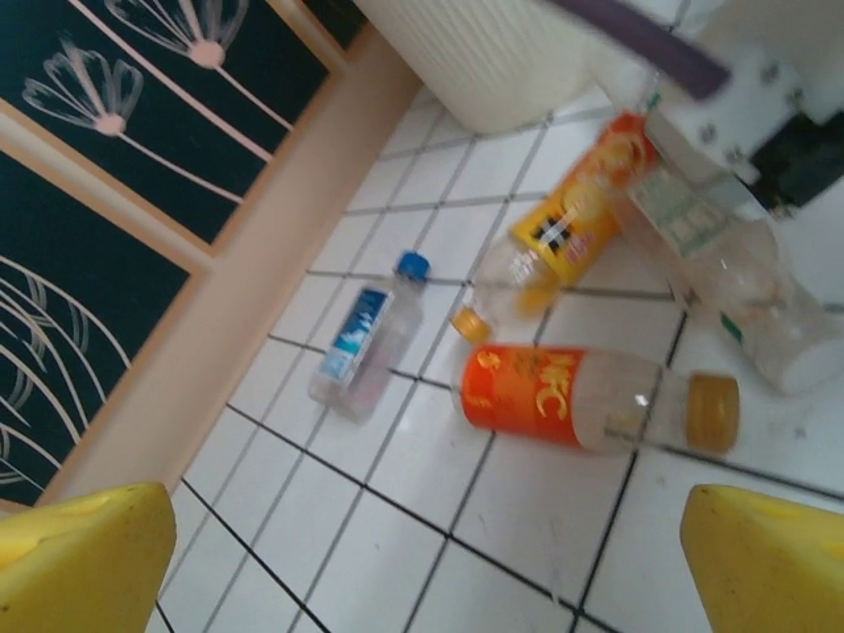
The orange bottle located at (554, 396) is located 21.1 centimetres from the end effector's fingertips.
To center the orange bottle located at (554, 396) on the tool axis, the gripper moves 7.3 centimetres right and 9.5 centimetres down.
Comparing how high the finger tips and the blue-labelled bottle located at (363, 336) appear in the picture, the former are lower.
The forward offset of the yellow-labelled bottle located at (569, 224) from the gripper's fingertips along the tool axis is 28.6 centimetres.
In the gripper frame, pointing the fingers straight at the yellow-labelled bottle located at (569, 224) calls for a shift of 10.1 centimetres right and 3.0 centimetres down.
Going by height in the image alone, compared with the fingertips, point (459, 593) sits lower.
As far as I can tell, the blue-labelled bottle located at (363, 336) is 44.9 centimetres from the camera.
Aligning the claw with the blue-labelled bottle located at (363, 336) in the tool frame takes 5.2 centimetres left and 14.1 centimetres down.
